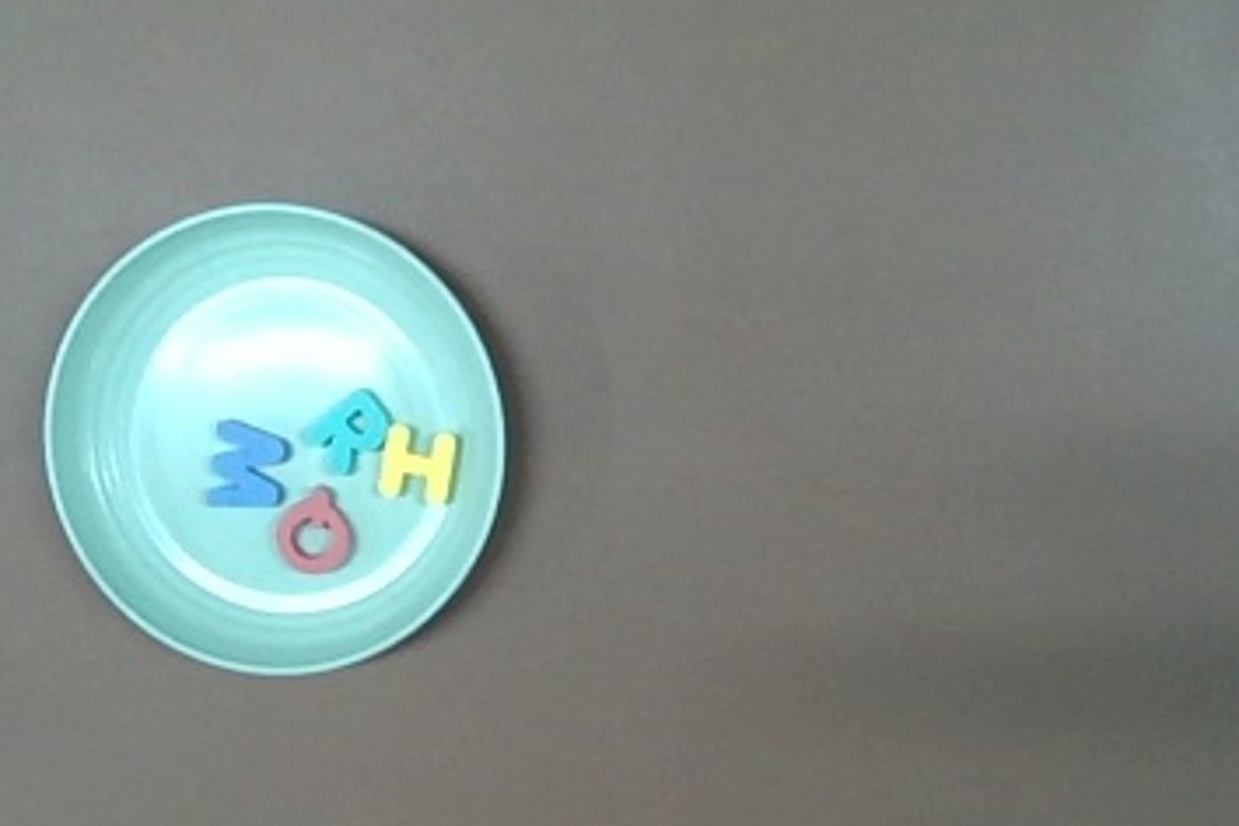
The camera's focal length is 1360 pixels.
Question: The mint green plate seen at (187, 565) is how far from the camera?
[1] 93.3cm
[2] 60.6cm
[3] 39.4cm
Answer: [2]

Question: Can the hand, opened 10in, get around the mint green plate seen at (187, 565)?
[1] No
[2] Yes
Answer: [2]

